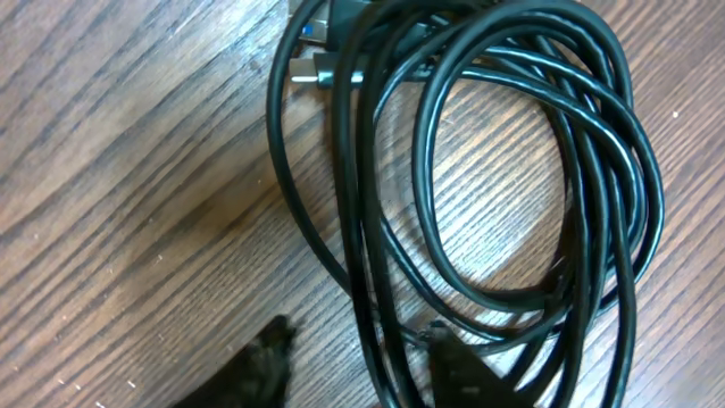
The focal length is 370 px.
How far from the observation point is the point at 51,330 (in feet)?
0.397

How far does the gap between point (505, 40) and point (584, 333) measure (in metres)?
0.111

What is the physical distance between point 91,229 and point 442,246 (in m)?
0.115

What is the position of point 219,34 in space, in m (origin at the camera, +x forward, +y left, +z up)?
(0.111, 0.043, 0.051)

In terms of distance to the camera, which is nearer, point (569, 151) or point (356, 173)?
point (356, 173)

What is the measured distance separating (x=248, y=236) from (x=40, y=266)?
6.4cm

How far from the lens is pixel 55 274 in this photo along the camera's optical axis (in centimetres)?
11.7

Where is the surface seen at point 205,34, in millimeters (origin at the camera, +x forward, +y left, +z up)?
(111, 47, 51)

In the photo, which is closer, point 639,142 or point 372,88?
point 372,88

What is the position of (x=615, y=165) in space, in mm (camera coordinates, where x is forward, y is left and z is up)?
(129, -89, 14)

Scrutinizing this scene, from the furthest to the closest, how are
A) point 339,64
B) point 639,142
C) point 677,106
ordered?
point 677,106 > point 639,142 > point 339,64

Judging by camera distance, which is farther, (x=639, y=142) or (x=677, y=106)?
(x=677, y=106)

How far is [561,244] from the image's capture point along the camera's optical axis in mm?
151

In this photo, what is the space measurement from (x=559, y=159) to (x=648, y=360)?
11.6 cm

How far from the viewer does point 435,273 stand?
143 mm

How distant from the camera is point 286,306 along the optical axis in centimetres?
13.4

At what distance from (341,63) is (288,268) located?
0.235ft

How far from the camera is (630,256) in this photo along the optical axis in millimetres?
132

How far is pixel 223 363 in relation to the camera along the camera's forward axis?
134mm

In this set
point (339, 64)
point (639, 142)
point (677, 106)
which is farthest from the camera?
point (677, 106)

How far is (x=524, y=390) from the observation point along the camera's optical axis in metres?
0.155

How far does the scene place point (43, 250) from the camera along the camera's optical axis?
0.378ft

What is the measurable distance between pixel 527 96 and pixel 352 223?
0.266 feet
